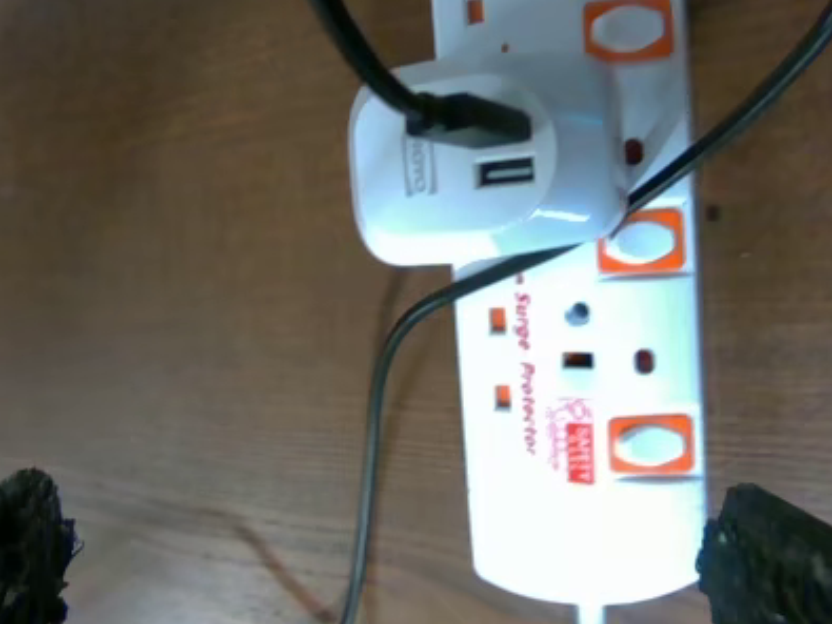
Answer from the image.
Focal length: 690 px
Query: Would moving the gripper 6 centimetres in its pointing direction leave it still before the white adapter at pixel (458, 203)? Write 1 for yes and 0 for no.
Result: 1
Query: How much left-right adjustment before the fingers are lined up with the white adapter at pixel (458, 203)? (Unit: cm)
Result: 1.5 centimetres right
